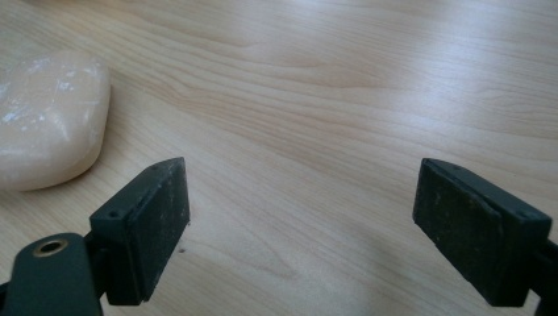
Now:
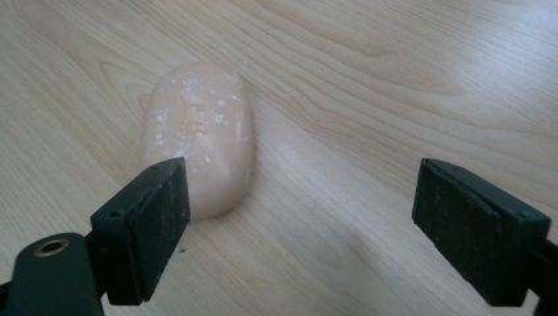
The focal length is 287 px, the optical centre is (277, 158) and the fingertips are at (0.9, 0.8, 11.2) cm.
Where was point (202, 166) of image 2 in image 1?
[33, 124]
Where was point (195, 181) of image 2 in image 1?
[22, 138]
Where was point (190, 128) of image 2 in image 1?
[29, 95]
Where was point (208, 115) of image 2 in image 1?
[53, 83]
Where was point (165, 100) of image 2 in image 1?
[9, 77]
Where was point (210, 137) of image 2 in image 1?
[50, 100]
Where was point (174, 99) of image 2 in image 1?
[19, 75]
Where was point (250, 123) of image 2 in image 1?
[106, 94]
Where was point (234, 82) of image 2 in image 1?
[92, 61]
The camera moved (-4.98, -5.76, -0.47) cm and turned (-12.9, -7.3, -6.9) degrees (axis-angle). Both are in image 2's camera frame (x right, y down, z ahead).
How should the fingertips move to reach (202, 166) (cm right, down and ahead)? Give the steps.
Same point in image 1: (33, 124)
Lens distortion: small
Without the rotation = (33, 124) rotated by (12.9, 7.3, 6.9) degrees = (87, 35)
Parallax in y = 35 - 166 = -131 px
Pixels from centre = 35 - 158 = -123 px
Depth = (focal length * move down - pixels from centre * move ahead) / parallax = (287 * (-5.76) - (-123) * (-0.47)) / (-131) = (-1653.12 - 57.81) / (-131) = -1710.93 / (-131) = 13.1 cm
Right of the camera = (x - centre x) * depth / focal length = (202 - 277) * 13.1 / 287 = -3.4 cm
Down from the camera = (y - centre y) * depth / focal length = (166 - 158) * 13.1 / 287 = 0.4 cm
From the fingertips = (right, down, depth) - fingertips = (-3.4, 0.4, 13.1) - (0.9, 0.8, 11.2) = (-4.3, -0.4, 1.9) cm
Between the fingers? no
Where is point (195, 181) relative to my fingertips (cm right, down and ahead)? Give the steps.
Same point in image 1: (22, 138)
Lens distortion: small
Without the rotation = (22, 138) rotated by (12.9, 7.3, 6.9) degrees = (78, 49)
Parallax in y = 49 - 181 = -132 px
Pixels from centre = 49 - 158 = -109 px
Depth = (focal length * move down - pixels from centre * move ahead) / parallax = (287 * (-5.76) - (-109) * (-0.47)) / (-132) = (-1653.12 - 51.23) / (-132) = -1704.35 / (-132) = 12.9 cm
Right of the camera = (x - centre x) * depth / focal length = (195 - 277) * 12.9 / 287 = -3.7 cm
Down from the camera = (y - centre y) * depth / focal length = (181 - 158) * 12.9 / 287 = 1.0 cm
From the fingertips = (right, down, depth) - fingertips = (-3.7, 1.0, 12.9) - (0.9, 0.8, 11.2) = (-4.6, 0.2, 1.7) cm
Between the fingers? no
